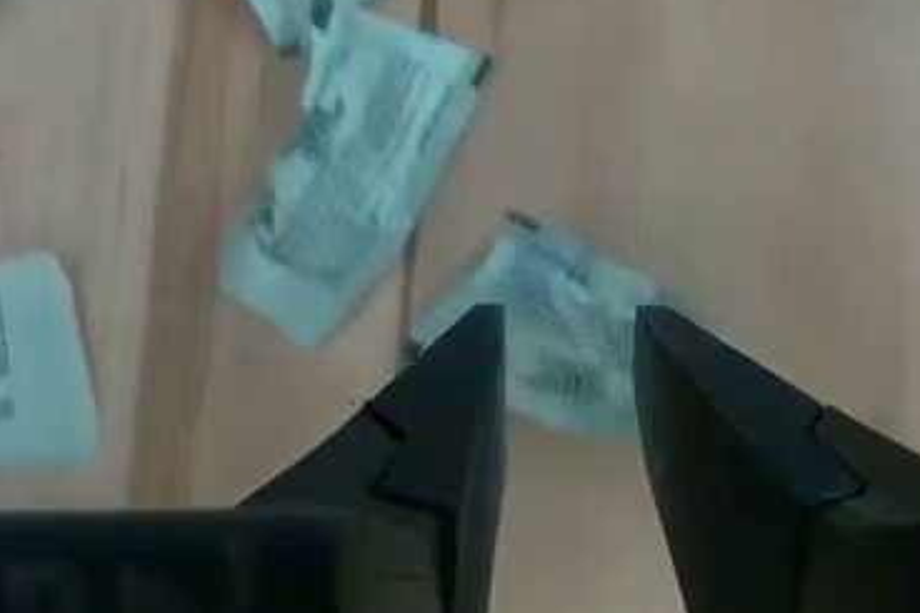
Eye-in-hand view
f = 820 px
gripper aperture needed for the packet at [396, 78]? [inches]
1.0 inches or so.
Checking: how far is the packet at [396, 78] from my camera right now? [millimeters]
Around 138 millimeters.
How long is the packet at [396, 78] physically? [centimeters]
Roughly 5.5 centimeters at its longest.
